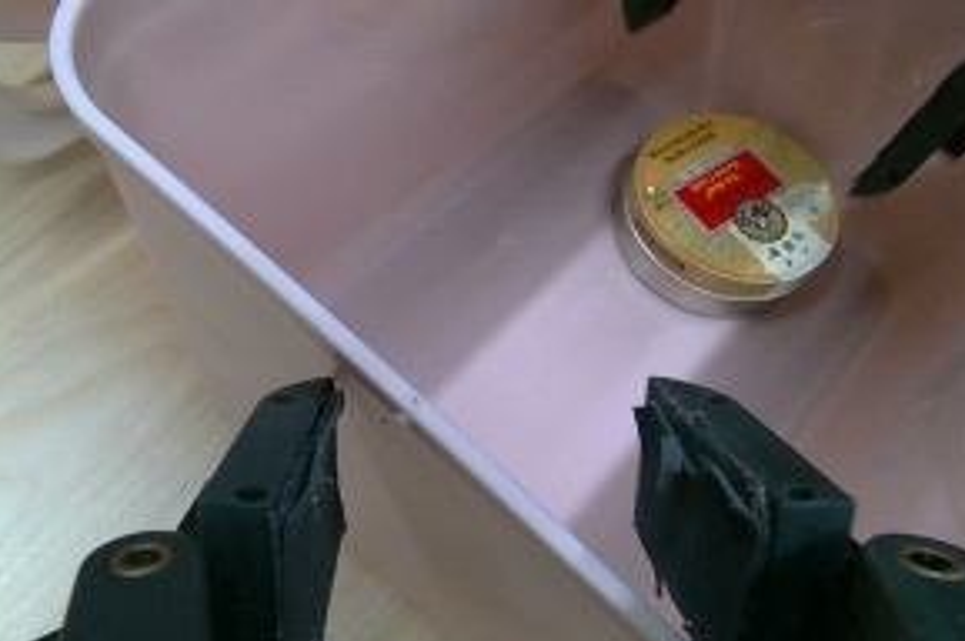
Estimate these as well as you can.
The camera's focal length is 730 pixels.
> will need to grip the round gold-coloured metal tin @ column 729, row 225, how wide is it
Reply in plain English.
To fit around the round gold-coloured metal tin @ column 729, row 225, the fingers should spread 6.8cm.
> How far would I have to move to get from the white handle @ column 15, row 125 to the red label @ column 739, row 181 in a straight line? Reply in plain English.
The actual distance between the white handle @ column 15, row 125 and the red label @ column 739, row 181 is close to 22.9cm.
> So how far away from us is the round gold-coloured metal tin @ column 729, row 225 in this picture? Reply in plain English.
The distance between the lens and the round gold-coloured metal tin @ column 729, row 225 is 23.2cm.
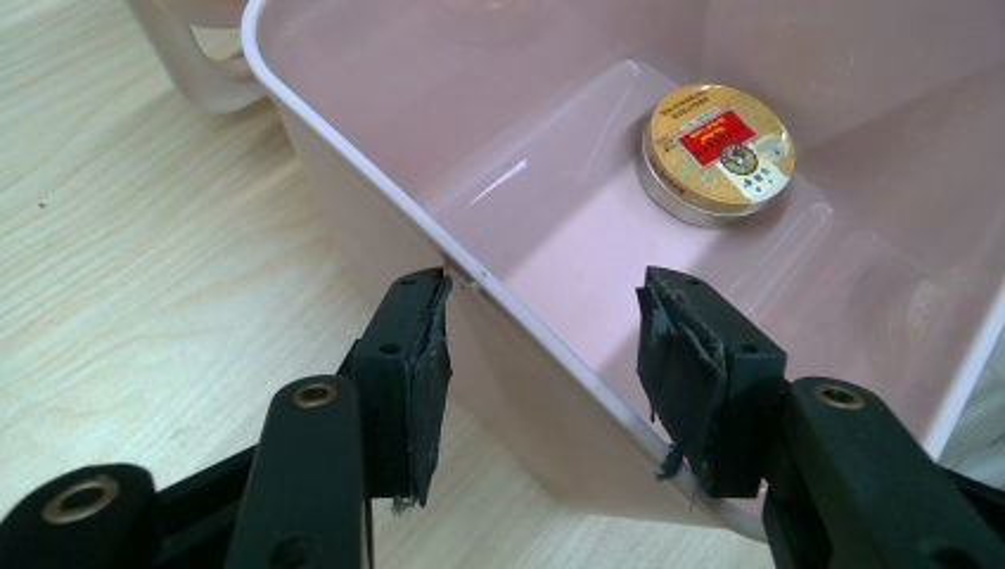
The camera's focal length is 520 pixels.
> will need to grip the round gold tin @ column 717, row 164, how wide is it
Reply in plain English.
To fit around the round gold tin @ column 717, row 164, the fingers should spread 6.7cm.
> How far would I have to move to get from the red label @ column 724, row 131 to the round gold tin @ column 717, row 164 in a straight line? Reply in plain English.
The actual distance between the red label @ column 724, row 131 and the round gold tin @ column 717, row 164 is close to 2.0cm.
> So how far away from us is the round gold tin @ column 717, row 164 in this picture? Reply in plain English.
The distance between the lens and the round gold tin @ column 717, row 164 is 23.3cm.
